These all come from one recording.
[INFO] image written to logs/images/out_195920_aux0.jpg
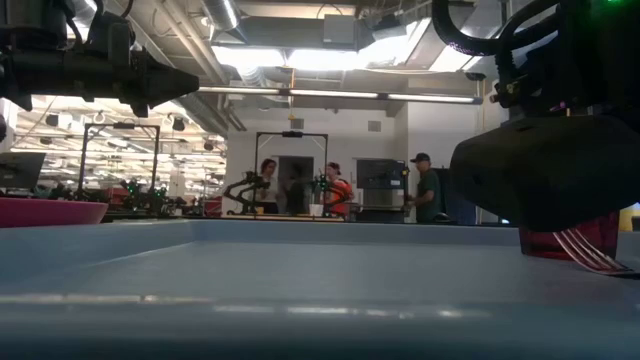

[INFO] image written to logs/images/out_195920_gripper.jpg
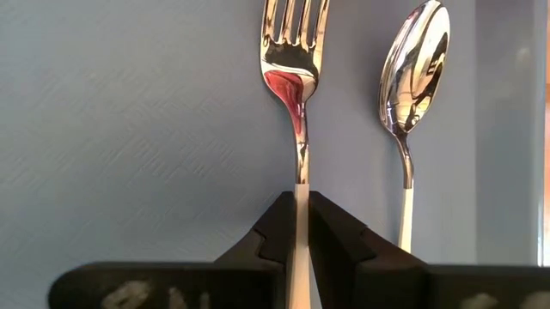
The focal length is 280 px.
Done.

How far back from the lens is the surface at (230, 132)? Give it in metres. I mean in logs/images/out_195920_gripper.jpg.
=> 0.091 m
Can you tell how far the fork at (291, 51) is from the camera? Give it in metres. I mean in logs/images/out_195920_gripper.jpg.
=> 0.092 m
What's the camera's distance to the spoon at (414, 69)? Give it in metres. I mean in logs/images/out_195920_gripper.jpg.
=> 0.100 m
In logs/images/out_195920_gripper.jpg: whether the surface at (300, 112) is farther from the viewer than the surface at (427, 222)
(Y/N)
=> N
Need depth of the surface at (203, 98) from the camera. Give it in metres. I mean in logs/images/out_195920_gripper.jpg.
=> 0.087 m
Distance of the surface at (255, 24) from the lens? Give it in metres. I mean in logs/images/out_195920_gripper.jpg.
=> 0.092 m
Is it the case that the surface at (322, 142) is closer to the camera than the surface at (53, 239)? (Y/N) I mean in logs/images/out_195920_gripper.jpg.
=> N
